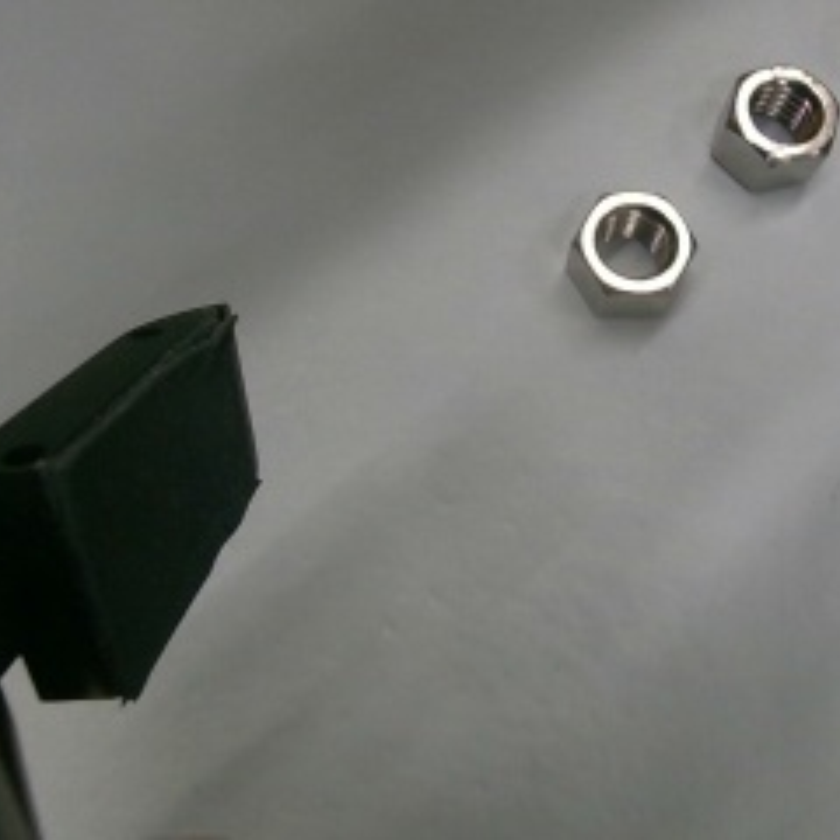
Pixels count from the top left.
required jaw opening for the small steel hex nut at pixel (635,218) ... 2.0 centimeters
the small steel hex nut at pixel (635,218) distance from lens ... 14.4 centimeters
